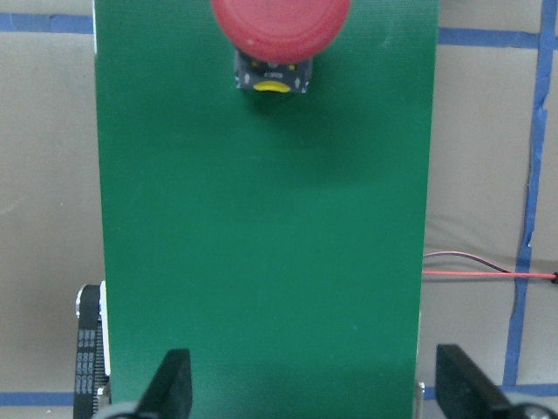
<question>L/R offset to the red button @ x=282, y=22 from the tips (inches)? Digits only. Count right as positive.</question>
<answer>-0.4</answer>
<question>Quick one: in the hand's frame, is the red button @ x=282, y=22 up or down from the tool line, and how far (inches)? Digits only. Use signs: + is up.</question>
<answer>+4.6</answer>
